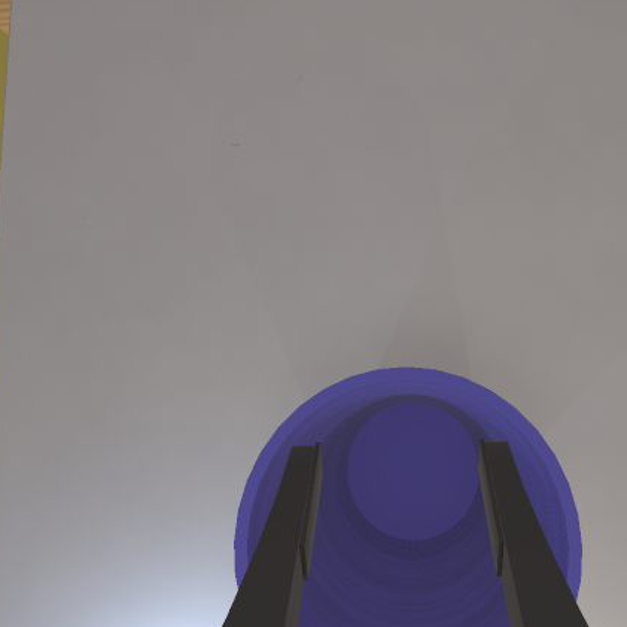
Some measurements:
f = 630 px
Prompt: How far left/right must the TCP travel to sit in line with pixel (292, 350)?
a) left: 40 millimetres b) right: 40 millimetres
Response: a)

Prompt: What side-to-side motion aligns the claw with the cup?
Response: Right: 4 millimetres

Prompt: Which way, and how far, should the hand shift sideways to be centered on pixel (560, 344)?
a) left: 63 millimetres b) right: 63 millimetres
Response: b)

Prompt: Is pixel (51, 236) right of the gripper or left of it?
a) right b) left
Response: b)

